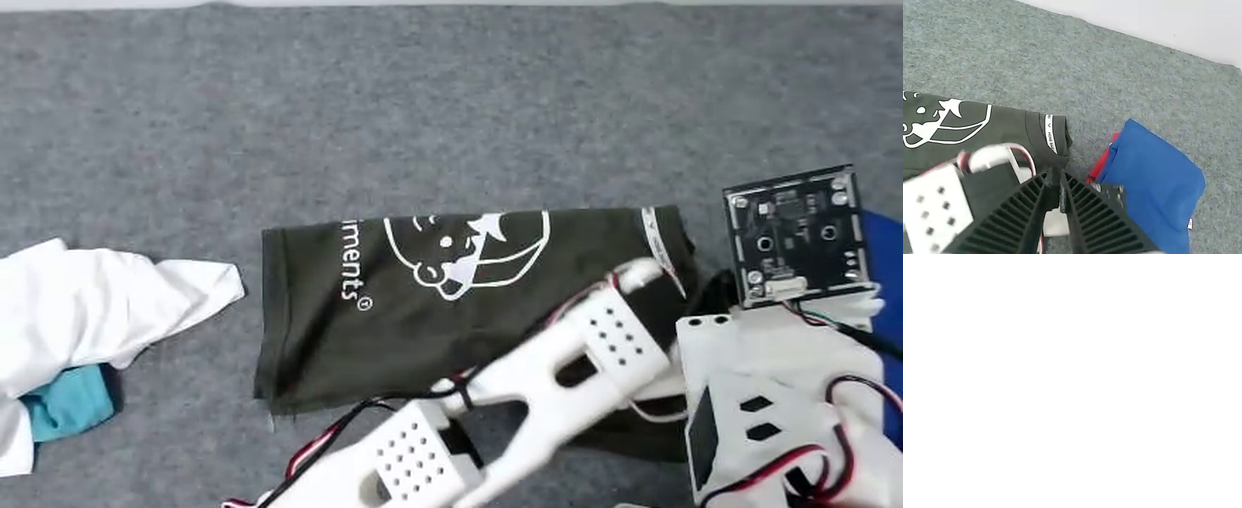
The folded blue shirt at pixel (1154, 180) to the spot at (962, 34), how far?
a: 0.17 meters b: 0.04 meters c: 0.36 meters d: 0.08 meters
c: 0.36 meters
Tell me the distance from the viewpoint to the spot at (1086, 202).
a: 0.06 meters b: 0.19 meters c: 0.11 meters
c: 0.11 meters
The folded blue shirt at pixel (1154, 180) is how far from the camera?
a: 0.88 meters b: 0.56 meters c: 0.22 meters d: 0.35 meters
d: 0.35 meters
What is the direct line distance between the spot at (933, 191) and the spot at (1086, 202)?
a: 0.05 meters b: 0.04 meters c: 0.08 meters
c: 0.08 meters
